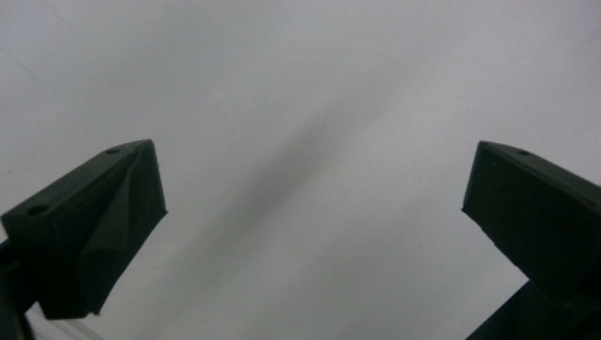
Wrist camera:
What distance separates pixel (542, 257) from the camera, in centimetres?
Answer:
Relative to the camera, pixel (542, 257) sits at a depth of 7.2 cm.
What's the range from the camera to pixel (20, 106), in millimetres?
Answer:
From the viewpoint of this photo, pixel (20, 106) is 149 mm away.
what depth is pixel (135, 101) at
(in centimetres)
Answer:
The depth of pixel (135, 101) is 15.4 cm.
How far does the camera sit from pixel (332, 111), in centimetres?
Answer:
Pixel (332, 111) is at a depth of 16.5 cm.
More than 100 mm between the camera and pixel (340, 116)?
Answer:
Yes
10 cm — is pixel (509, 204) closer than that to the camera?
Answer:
Yes
